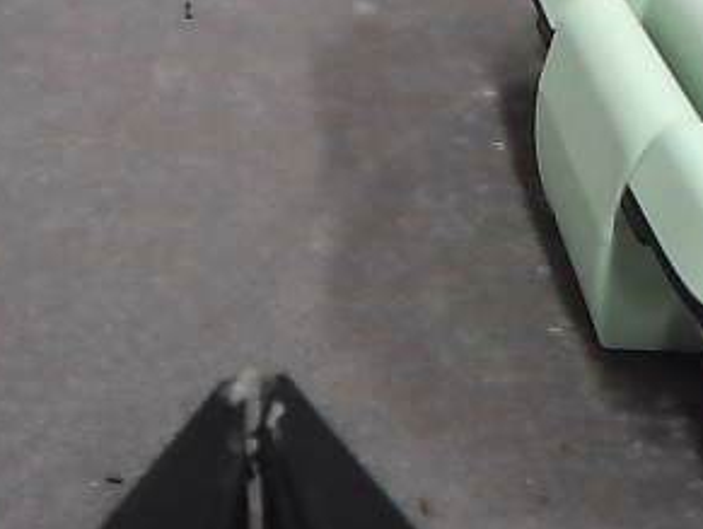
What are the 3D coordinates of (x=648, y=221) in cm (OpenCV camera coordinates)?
(6.7, -1.0, 25.5)

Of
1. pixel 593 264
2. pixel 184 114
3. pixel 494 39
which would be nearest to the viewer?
pixel 593 264

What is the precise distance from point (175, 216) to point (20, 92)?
0.298ft

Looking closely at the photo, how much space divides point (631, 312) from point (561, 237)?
0.042 metres

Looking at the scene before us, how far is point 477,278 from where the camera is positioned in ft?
1.083

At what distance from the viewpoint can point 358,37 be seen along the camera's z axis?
17.41 inches

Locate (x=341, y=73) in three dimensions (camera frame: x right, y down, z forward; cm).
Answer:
(-0.3, -7.3, 41.7)

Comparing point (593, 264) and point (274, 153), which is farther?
point (274, 153)

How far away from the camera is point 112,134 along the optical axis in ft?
1.209

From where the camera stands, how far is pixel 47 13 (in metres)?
0.432

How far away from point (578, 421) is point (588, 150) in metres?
0.070

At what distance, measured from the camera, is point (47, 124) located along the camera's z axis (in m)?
0.368

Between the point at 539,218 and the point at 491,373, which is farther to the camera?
the point at 539,218

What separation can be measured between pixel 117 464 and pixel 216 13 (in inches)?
9.46

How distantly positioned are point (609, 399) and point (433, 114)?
141mm

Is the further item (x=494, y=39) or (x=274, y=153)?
(x=494, y=39)

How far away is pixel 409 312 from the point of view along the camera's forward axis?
31.5cm

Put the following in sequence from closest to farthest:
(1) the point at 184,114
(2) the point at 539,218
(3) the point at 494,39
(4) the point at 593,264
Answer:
(4) the point at 593,264 < (2) the point at 539,218 < (1) the point at 184,114 < (3) the point at 494,39

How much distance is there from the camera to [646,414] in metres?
0.295

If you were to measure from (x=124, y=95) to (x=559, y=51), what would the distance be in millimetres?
157

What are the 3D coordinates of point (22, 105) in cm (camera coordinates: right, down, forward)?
(-11.6, -5.6, 37.6)

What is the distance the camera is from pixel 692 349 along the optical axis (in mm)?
306

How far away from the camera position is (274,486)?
101mm
